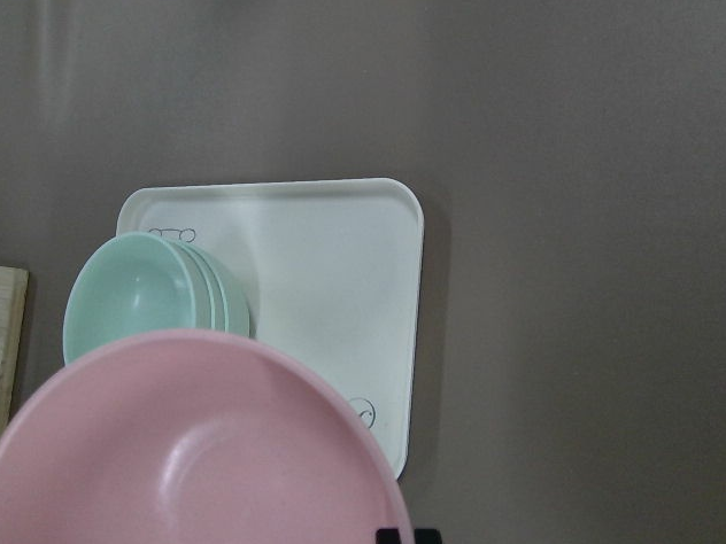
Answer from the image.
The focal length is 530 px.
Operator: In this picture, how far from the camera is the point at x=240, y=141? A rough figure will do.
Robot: 18 inches
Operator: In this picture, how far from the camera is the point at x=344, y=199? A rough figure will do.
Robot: 16 inches
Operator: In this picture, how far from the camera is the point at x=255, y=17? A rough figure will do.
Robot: 18 inches
